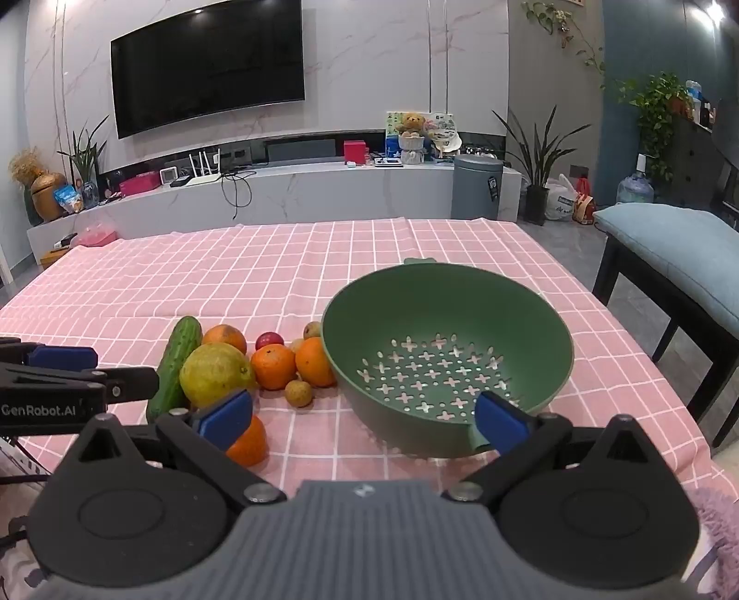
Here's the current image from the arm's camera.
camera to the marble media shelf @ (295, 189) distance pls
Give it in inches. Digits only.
66.8
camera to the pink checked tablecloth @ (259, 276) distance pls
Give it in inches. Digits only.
19.5
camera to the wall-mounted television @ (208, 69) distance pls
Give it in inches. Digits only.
55.3
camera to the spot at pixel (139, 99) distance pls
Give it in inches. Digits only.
56.0
